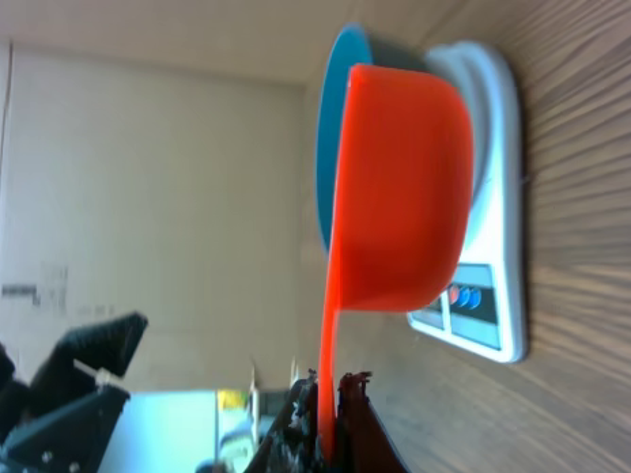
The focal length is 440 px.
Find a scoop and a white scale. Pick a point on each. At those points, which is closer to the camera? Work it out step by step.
Scoop: pixel (404, 162), depth ≈ 9.1 cm
White scale: pixel (473, 317), depth ≈ 29.8 cm
Depths: 9.1 < 29.8
Closer to the camera: scoop
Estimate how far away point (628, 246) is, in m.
0.205
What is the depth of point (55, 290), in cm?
101.8
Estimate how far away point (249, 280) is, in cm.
110.3
